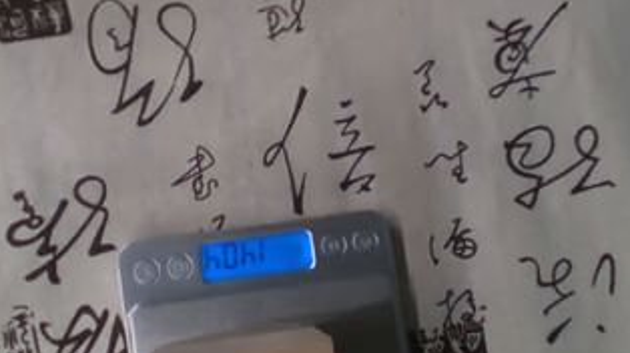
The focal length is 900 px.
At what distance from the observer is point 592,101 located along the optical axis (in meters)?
0.345

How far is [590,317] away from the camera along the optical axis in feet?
1.122

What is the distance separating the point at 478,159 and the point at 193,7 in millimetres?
121

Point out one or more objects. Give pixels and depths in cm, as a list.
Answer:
- grey scale (384, 327): 32.7 cm

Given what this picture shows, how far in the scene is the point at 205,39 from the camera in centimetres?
34.1

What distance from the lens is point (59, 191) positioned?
1.096 ft

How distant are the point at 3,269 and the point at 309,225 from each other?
11.4 centimetres

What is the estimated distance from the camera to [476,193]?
1.121 feet

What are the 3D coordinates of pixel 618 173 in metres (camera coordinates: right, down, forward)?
(0.115, -0.001, 0.345)

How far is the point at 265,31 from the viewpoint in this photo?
0.341m

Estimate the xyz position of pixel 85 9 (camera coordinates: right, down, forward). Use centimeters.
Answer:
(-8.5, -6.2, 33.7)

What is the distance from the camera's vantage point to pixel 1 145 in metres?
0.334

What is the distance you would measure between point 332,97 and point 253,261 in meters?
0.068

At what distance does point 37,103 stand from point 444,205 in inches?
6.15

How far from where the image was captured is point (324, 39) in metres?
0.342
